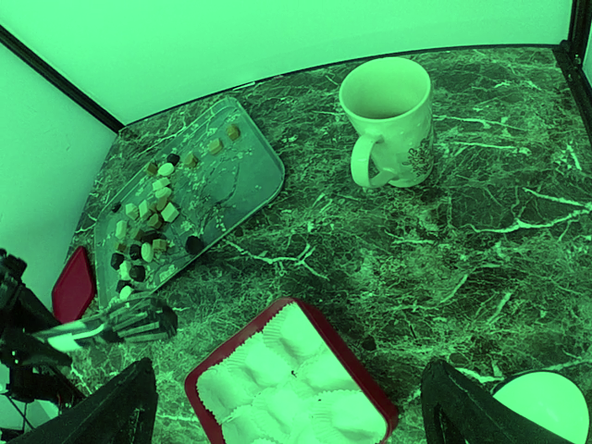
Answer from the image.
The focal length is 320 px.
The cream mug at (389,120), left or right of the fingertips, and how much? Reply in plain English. I'd say 3.5 inches right.
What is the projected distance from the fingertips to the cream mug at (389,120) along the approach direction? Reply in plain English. 8.4 inches more.
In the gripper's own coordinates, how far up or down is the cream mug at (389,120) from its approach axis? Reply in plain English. Target offset 2.2 inches up.
